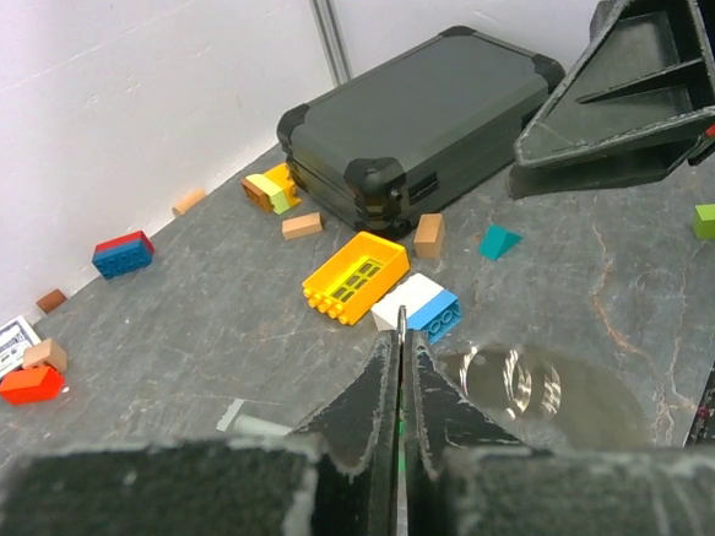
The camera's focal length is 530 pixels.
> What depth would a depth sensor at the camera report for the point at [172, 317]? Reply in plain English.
The depth is 63.5 centimeters.
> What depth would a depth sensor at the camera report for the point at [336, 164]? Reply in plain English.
The depth is 60.2 centimeters.
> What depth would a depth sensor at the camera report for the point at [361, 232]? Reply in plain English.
The depth is 64.7 centimeters.
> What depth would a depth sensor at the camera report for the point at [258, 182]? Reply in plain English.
The depth is 75.3 centimeters.
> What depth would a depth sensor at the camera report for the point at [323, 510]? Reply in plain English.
The depth is 3.8 centimeters.
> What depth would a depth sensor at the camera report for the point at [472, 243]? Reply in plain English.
The depth is 59.3 centimeters.
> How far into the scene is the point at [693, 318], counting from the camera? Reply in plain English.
Its depth is about 44.1 centimeters.
